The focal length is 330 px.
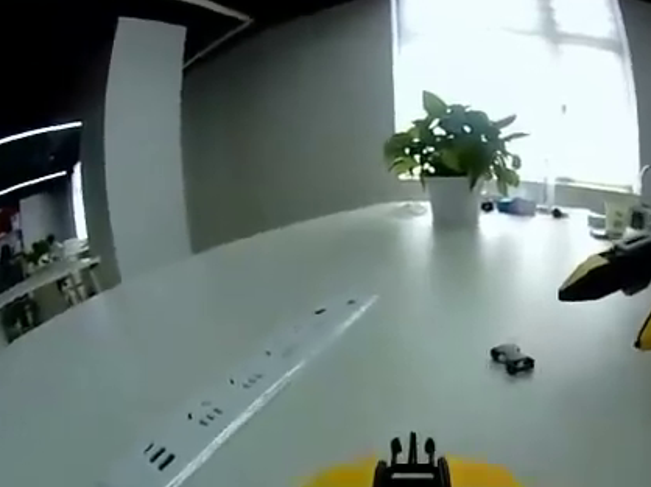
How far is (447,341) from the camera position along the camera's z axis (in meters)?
0.23

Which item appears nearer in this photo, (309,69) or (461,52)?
(461,52)

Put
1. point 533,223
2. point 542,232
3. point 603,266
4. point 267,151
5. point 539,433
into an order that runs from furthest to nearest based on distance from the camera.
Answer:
1. point 267,151
2. point 533,223
3. point 542,232
4. point 603,266
5. point 539,433

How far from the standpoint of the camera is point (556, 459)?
0.320 ft

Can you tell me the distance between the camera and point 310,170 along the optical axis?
2.47 meters

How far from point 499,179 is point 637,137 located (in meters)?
1.69

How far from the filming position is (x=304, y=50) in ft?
7.58

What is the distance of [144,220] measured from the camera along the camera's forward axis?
6.698ft

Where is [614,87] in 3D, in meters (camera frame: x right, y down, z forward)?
(1.806, -1.223, 1.423)

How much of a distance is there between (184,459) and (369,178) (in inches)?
88.95

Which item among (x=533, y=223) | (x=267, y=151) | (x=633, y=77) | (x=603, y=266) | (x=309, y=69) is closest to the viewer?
(x=603, y=266)

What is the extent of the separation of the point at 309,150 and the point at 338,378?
2.38m

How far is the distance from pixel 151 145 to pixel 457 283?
2297 mm

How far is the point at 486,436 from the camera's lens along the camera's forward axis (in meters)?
0.13

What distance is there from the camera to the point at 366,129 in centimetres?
223.9

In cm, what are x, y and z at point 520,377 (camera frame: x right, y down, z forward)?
(12.0, 8.1, 16.6)

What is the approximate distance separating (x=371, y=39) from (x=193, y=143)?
1.81 metres

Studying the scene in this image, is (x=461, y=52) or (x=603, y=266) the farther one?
(x=461, y=52)

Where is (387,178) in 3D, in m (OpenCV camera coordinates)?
(0.408, -0.459, 2.242)

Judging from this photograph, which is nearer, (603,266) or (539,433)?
(539,433)

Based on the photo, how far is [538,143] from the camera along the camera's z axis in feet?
5.96

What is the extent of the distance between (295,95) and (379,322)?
248.2cm

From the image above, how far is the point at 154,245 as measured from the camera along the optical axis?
2.12 meters
